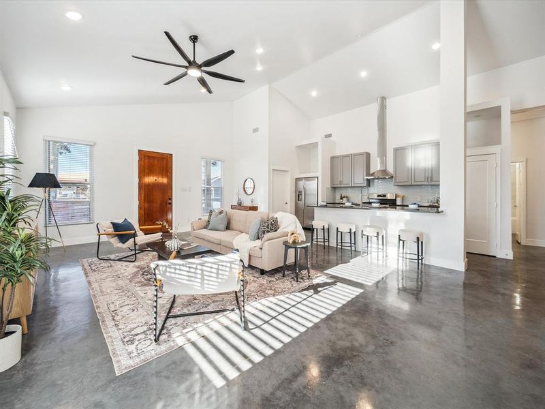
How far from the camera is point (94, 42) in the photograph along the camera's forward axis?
142 inches

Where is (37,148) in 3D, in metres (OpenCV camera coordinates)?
(-5.10, -1.22, 5.43)

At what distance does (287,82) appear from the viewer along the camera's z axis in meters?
7.46

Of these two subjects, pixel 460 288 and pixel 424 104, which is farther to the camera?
pixel 424 104

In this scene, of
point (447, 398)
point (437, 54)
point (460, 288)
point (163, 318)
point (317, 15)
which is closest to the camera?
point (447, 398)

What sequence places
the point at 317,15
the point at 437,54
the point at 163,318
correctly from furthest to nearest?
1. the point at 437,54
2. the point at 317,15
3. the point at 163,318

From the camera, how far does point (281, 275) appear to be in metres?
3.79

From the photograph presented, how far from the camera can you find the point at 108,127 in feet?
20.7

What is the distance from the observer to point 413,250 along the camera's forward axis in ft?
15.4

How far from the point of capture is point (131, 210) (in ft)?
21.9

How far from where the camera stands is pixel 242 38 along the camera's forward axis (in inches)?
189

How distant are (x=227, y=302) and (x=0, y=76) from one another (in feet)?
15.7

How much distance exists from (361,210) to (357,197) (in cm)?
252

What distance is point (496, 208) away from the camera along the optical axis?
16.3 feet

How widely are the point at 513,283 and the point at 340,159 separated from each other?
521cm

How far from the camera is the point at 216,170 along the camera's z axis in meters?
8.53

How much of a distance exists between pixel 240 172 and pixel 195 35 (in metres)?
4.72

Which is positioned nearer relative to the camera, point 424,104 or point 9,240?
point 9,240

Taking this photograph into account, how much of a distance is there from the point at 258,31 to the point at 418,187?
5391 millimetres

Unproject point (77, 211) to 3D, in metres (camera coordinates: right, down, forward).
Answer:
(-4.65, 0.17, 5.96)

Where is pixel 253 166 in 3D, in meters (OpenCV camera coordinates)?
(-0.61, -1.23, 8.14)

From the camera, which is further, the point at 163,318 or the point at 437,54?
the point at 437,54

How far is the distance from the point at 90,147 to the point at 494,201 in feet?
29.7
